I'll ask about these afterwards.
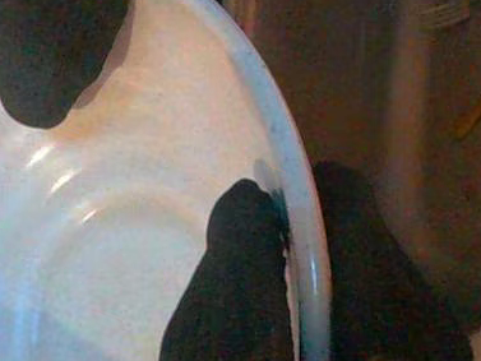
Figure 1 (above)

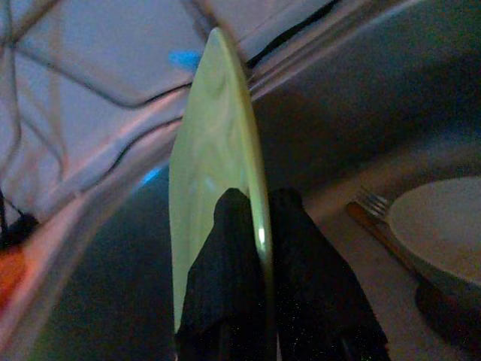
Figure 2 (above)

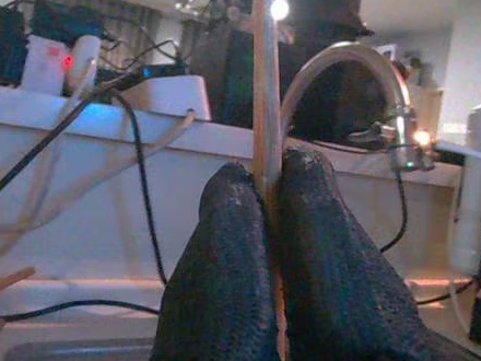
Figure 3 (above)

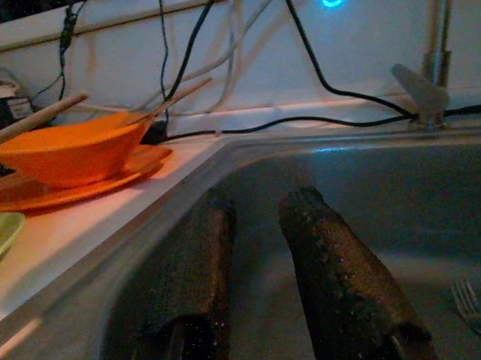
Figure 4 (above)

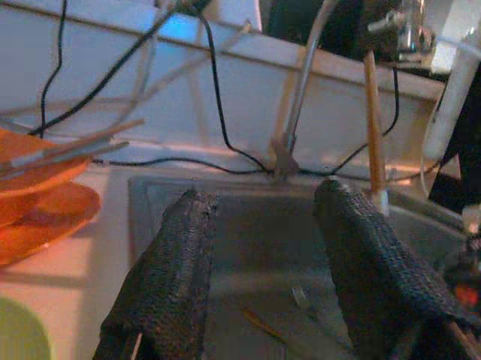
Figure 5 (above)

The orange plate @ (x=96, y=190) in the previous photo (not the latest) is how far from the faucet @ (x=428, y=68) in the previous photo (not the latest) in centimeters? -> 39.7 cm
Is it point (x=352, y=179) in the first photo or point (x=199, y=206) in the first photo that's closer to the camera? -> Point (x=352, y=179) in the first photo
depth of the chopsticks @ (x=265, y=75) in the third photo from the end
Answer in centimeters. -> 10.3 cm
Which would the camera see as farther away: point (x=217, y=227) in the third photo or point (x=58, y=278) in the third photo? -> Point (x=58, y=278) in the third photo
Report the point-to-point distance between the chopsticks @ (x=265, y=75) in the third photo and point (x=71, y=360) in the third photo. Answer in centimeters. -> 39.3 cm
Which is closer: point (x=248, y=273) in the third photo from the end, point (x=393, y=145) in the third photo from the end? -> Point (x=248, y=273) in the third photo from the end
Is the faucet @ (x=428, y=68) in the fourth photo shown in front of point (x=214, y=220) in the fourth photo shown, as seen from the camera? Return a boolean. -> False
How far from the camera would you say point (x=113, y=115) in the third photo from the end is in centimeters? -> 45.6 cm
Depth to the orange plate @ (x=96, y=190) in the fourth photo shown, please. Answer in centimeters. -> 31.3 cm
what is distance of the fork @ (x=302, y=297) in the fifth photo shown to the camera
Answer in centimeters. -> 53.3 cm
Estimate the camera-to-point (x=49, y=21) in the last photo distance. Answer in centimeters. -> 38.0 cm
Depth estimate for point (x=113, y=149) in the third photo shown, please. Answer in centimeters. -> 48.0 cm
